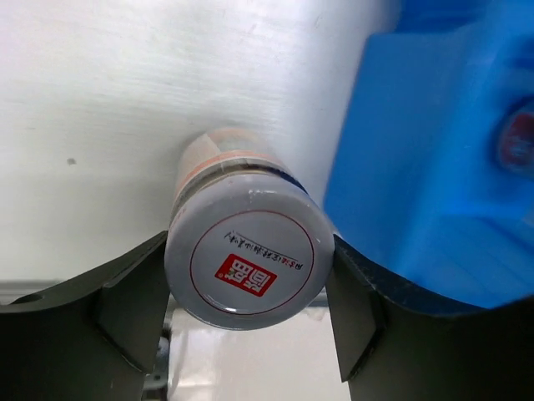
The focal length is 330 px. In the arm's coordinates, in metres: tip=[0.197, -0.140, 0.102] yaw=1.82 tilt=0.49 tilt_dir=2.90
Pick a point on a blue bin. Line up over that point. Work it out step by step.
Blue bin: at (423, 198)
Spot straight below the gripper: (248, 240)
Error right in the picture ≈ 0.077 m
Error up in the picture ≈ 0.019 m
Picture right, in the arm's axes = (cos(yaw), sin(yaw)) = (cos(1.82), sin(1.82)) = (-0.247, 0.969)
Picture up, in the arm's axes = (-sin(yaw), cos(yaw)) = (-0.969, -0.247)
Move = error right × picture right + error up × picture up = 0.077 × (-0.247, 0.969) + 0.019 × (-0.969, -0.247) = (-0.037, 0.070) m
Target = tip + move = (0.197, -0.140) + (-0.037, 0.070) = (0.160, -0.070) m
Distance to move = √((-0.037)² + 0.070²) = 0.079 m
Already lined up (within 0.02 m)? 0.079 ≥ 0.02, so no
